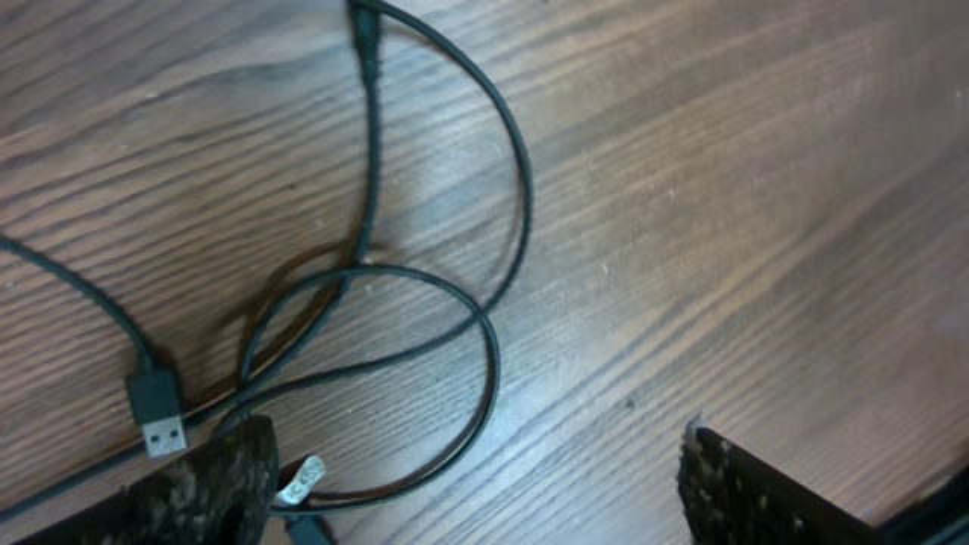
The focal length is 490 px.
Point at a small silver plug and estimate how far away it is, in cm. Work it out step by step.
Pixel: (303, 483)
Endpoints: (282, 506), (320, 459)
Size in pixels = √((320 - 282)² + (506 - 459)²) = 60 px
Actual size ≈ 2.4 cm
Distance = focal length × actual size / size in pixels = 490 × 2.4 / 60 = 19.6 cm
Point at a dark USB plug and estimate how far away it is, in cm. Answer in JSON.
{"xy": [156, 424], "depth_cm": 17.0}
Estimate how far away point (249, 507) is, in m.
0.084
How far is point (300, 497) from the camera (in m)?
0.199
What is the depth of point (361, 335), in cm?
19.2
